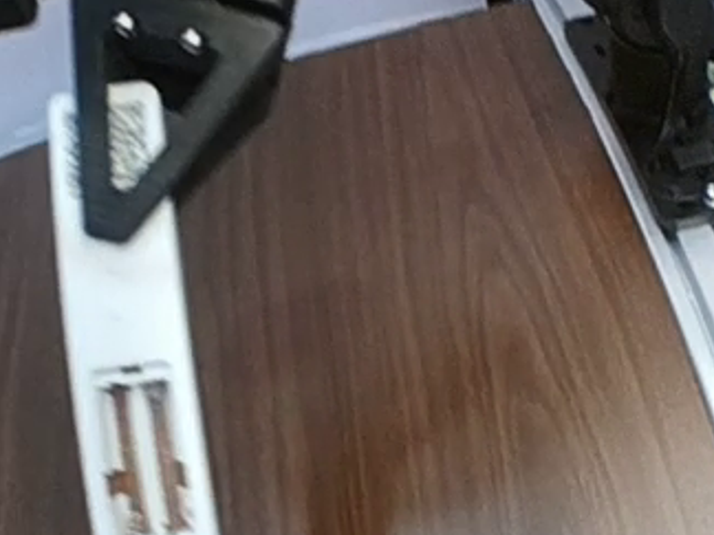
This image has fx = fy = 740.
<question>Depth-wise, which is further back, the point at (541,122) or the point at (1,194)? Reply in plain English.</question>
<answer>Of the point at (541,122) and the point at (1,194), the one farther from the camera is the point at (1,194).</answer>
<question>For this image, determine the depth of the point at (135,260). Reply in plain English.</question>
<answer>From the lens, the point at (135,260) is about 20.9 centimetres away.</answer>
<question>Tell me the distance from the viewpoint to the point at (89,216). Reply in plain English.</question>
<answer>Seen from the camera, the point at (89,216) lies at a depth of 20.5 centimetres.</answer>
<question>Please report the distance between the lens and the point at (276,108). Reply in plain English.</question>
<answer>In this image, the depth of the point at (276,108) is roughly 54.2 centimetres.</answer>
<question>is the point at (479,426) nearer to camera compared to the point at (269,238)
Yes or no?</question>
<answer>Yes.</answer>
